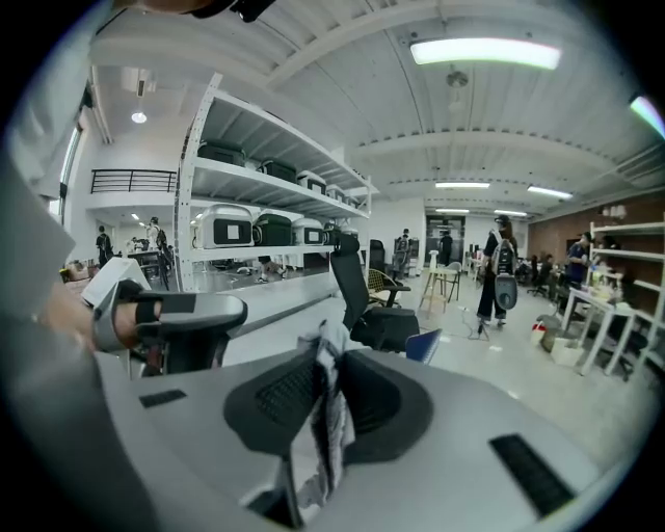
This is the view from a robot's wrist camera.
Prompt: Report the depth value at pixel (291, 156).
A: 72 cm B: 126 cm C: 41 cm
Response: B: 126 cm

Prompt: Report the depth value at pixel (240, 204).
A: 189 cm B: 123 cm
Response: B: 123 cm

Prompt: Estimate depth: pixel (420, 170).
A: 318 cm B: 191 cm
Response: A: 318 cm

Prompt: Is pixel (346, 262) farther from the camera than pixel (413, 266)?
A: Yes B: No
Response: B: No

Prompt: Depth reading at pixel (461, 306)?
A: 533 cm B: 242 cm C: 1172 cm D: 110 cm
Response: B: 242 cm

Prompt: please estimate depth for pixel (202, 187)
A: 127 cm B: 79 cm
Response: B: 79 cm

